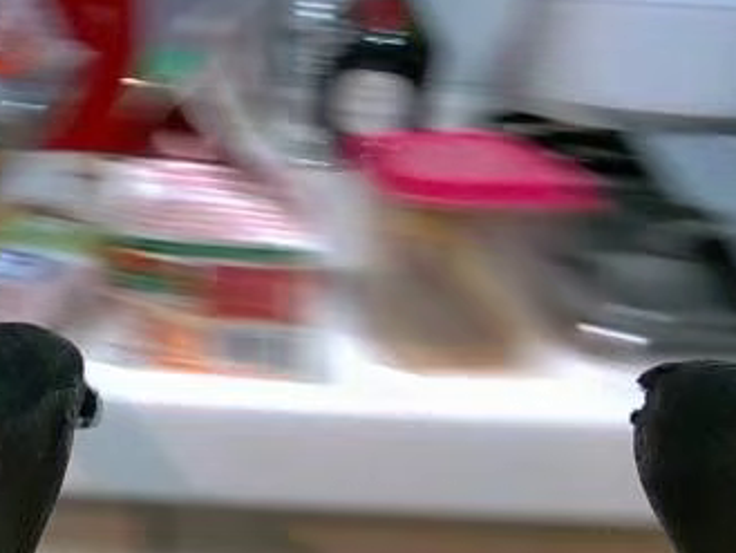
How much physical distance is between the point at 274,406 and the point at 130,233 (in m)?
0.069

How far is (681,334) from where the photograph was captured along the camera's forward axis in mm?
320

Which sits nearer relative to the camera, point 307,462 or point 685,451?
point 685,451

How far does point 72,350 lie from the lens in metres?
0.100

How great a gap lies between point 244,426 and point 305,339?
35 millimetres

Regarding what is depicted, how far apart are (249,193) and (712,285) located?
0.616ft

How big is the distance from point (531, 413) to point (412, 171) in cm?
8.4

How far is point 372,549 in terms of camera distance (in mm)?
300

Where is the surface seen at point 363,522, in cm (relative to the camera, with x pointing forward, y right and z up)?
(29.6, -0.2, -8.1)

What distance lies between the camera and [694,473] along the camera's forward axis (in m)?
0.094

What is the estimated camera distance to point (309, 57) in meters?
0.677

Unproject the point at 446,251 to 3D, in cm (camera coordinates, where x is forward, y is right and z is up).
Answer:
(29.4, 2.4, 0.8)

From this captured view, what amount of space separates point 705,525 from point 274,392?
197 mm

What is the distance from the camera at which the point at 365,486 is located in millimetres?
278

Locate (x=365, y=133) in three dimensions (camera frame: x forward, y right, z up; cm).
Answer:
(68.9, -0.3, 10.8)

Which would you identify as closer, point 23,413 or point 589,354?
point 23,413

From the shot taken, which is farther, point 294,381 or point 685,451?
point 294,381

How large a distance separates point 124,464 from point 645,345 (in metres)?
0.180

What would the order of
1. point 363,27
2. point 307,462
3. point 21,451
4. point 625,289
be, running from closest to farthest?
point 21,451, point 307,462, point 625,289, point 363,27

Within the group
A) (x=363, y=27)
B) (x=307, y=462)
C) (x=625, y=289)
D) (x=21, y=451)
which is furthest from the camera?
(x=363, y=27)

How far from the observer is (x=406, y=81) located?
67.8cm

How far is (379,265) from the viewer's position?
0.288 metres

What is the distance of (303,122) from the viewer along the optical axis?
70.3cm
